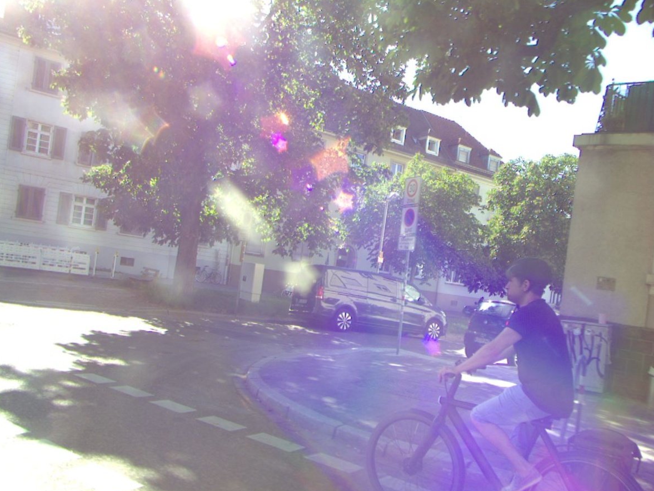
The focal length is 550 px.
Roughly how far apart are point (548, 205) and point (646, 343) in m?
20.2

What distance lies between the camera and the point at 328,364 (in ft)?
30.9

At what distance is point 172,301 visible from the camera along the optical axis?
16.4 metres

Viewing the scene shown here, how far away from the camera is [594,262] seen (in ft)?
29.1

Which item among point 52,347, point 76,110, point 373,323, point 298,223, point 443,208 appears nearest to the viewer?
point 52,347

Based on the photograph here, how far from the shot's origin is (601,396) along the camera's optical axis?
9.84ft

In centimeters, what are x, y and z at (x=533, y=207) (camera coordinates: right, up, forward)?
(1054, 185, 2753)

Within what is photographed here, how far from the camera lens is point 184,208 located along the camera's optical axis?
1800 centimetres

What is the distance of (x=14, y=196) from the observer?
29962 mm

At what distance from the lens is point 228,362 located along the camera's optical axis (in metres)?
8.81

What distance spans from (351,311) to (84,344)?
8680mm

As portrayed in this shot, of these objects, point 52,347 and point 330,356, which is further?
point 330,356

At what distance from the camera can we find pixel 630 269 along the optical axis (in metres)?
8.52

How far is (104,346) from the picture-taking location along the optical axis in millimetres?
8901

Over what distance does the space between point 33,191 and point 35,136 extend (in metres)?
2.87

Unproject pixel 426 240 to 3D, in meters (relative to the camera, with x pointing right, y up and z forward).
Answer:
(4.93, 0.22, 26.86)

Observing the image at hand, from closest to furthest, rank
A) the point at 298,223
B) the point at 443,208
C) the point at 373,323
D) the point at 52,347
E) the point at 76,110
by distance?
the point at 52,347 < the point at 76,110 < the point at 373,323 < the point at 298,223 < the point at 443,208

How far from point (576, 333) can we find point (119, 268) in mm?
32174

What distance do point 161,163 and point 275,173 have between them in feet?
12.7

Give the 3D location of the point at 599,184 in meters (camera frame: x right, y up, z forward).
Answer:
(4.56, 0.98, 8.95)

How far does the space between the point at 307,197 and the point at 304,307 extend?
4548 mm

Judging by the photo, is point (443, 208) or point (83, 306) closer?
point (83, 306)

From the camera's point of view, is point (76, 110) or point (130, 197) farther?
point (130, 197)
